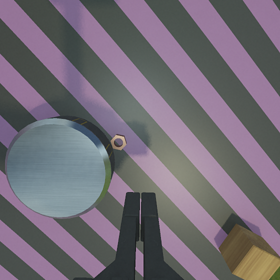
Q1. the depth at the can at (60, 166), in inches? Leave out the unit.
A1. 6.3

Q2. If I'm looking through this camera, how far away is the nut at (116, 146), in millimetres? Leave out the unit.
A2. 187

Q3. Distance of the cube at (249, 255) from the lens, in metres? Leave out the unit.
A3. 0.179

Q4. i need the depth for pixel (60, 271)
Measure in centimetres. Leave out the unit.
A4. 21.8

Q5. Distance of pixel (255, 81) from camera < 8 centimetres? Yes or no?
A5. No.

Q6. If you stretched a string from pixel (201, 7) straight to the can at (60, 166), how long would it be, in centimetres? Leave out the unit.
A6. 17.5

